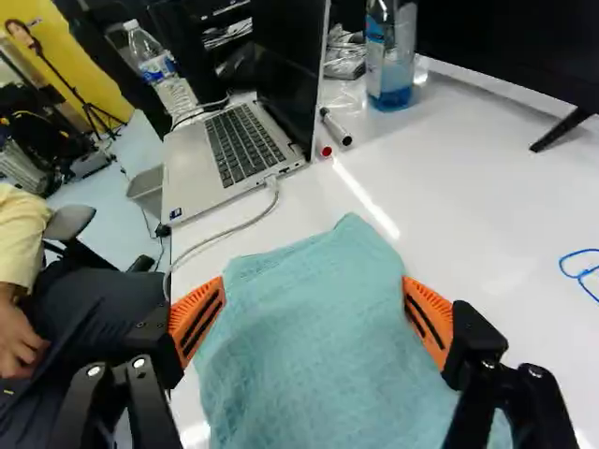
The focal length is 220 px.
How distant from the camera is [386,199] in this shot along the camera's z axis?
0.262 m

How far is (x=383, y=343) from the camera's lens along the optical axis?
15.6 cm

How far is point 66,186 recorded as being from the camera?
7.794ft

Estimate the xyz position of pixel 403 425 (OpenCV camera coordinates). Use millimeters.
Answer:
(57, 115, 132)

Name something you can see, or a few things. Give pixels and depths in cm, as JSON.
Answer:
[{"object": "green towel", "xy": [308, 328], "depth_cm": 17.0}, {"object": "desk", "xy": [488, 178], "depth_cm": 24.9}]

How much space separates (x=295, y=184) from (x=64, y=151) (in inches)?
133.77

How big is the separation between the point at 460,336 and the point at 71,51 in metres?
4.519

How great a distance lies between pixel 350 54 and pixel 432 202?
48.0 centimetres

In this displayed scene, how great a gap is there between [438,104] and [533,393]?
40.3 cm

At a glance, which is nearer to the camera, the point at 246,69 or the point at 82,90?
the point at 246,69

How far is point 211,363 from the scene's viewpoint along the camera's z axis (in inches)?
6.86

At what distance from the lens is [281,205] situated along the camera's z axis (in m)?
0.295

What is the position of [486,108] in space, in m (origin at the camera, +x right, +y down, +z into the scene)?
(0.262, -0.183, 0.326)

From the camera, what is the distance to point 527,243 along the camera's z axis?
0.196 metres

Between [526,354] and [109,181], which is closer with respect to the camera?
[526,354]

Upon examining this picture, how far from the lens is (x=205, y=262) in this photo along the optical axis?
0.868 ft

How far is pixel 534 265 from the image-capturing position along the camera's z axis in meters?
0.184

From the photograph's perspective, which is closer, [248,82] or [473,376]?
[473,376]
